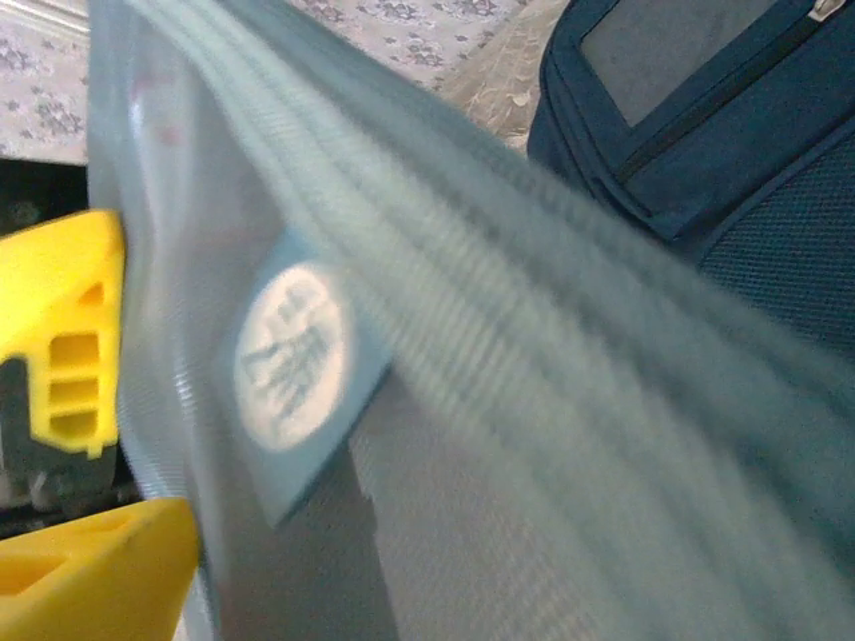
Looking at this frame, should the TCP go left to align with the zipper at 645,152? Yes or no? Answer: no
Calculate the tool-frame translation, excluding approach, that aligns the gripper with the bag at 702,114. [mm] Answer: right by 118 mm, up by 58 mm
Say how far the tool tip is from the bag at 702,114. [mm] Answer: 216 mm
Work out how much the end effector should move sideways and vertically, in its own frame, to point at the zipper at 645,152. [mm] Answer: right by 100 mm, up by 40 mm
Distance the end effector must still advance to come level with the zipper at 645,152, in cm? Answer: 18.2 cm
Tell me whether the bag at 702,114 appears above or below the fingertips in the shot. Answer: above
